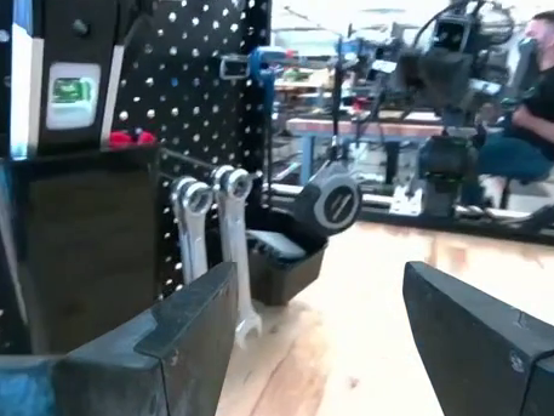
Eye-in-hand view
[request] How far into the scene is point x=182, y=374, counting from the camera? (Unit: millimetres) Roughly is fine. Leave out the unit.
[reply] 65
[request] Which one is more in the foreground, point x=209, y=329 or point x=38, y=238?
[reply] point x=209, y=329
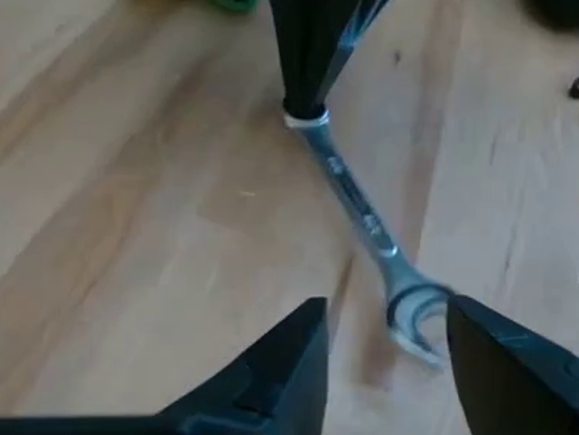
[request] How far into the scene is point x=83, y=251, counting from the camera? (Unit: millimetres) Roughly is fine. Leave out the unit.
[reply] 175
[request] Which one is more in the foreground, point x=140, y=188 or point x=217, y=27?
[reply] point x=140, y=188
